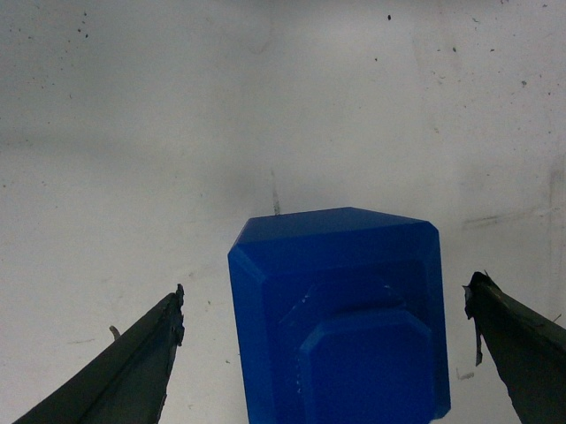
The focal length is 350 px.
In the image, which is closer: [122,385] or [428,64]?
[122,385]

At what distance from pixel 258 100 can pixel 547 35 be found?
126 millimetres

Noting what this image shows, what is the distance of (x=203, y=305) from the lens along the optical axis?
14.4 cm

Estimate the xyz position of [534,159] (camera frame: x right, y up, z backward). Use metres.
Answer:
(0.109, 0.025, -0.152)

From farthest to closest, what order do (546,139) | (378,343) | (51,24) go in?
1. (546,139)
2. (51,24)
3. (378,343)

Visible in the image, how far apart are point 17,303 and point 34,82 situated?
0.281 feet

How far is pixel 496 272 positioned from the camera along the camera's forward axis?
15.4 centimetres

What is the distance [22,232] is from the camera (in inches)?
5.32

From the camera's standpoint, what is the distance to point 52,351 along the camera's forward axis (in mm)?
139

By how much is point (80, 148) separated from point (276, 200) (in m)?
0.08

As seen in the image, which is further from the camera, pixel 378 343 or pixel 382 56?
pixel 382 56

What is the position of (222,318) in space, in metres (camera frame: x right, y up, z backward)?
(-0.025, -0.042, -0.145)

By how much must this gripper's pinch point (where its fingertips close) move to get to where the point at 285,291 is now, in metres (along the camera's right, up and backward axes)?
(-0.008, 0.008, 0.032)

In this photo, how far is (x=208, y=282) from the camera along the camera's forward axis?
0.14m

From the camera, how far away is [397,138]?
0.15m

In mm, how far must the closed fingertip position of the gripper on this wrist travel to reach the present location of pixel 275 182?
57

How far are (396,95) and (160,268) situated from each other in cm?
11.9

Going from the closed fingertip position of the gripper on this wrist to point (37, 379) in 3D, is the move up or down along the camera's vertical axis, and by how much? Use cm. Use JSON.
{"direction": "down", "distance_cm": 4.3}

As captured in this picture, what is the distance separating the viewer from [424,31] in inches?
5.68

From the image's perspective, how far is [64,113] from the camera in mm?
134

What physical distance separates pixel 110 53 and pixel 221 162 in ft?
0.19

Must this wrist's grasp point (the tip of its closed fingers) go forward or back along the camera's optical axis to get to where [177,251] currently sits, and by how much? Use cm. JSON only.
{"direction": "forward", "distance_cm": 4.1}

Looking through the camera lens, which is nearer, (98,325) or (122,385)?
(122,385)

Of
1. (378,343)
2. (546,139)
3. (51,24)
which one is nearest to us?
(378,343)

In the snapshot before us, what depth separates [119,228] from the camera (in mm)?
138

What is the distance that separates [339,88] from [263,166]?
0.04 meters

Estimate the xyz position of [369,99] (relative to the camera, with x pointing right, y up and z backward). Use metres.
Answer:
(0.035, 0.048, -0.144)
